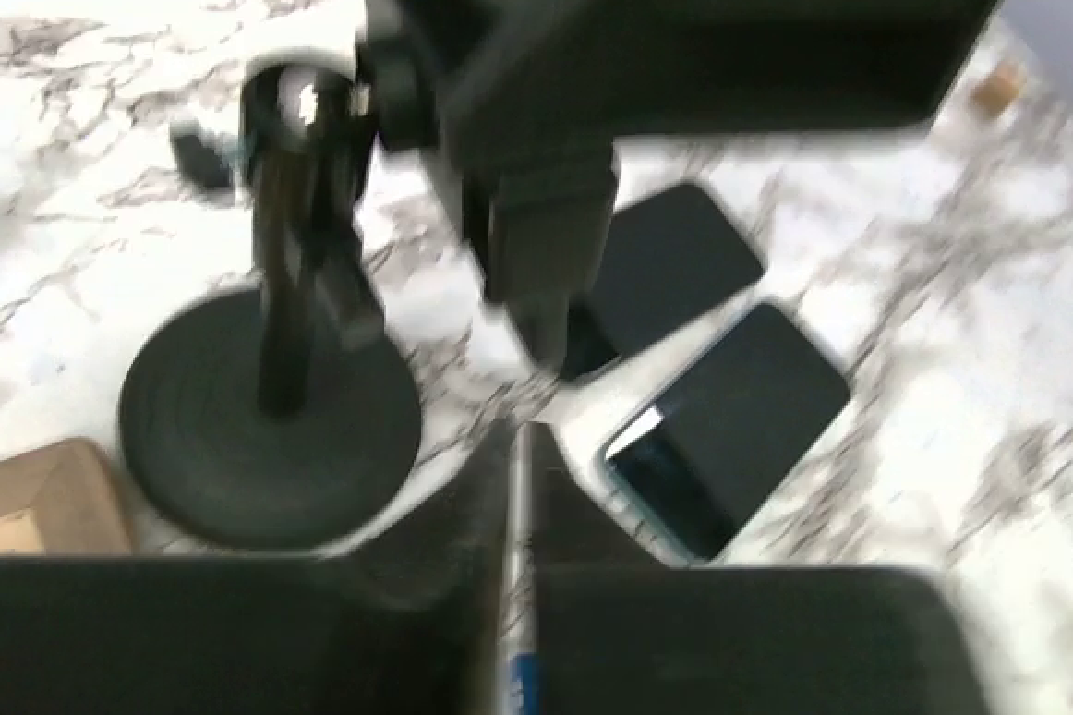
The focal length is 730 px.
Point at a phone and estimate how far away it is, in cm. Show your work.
Position in the image: (717, 442)
Endpoints: (677, 379), (780, 483)
Size in the image = sqrt((780 - 677)^2 + (483 - 379)^2) = 146 px
Actual size: about 7.0 cm
Depth = focal length * actual size / size in the image = 730 * 7.0 / 146 = 35.0 cm
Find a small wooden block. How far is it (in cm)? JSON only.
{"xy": [48, 499], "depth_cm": 23.2}
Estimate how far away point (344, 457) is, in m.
0.283
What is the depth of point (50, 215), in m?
0.294
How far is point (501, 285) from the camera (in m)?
0.138
